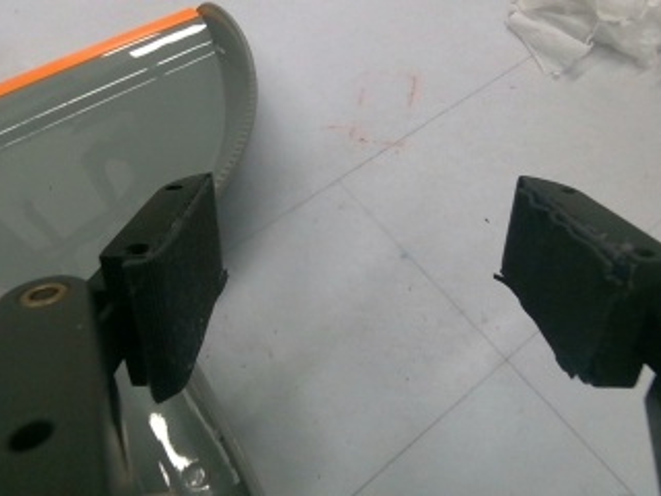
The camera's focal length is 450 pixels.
From the lens, the dustpan seen at (23, 187) is about 189 mm away.
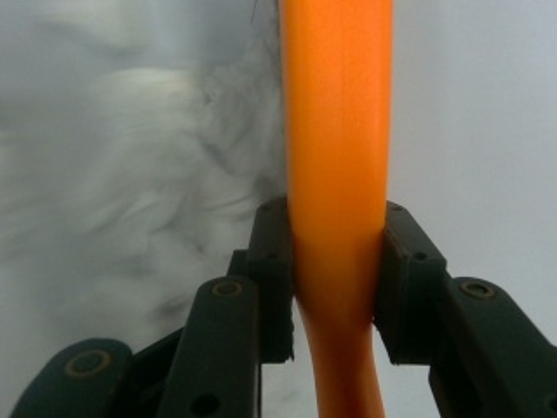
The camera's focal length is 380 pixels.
From the lens, the small hand brush seen at (336, 175) is about 81 mm away.
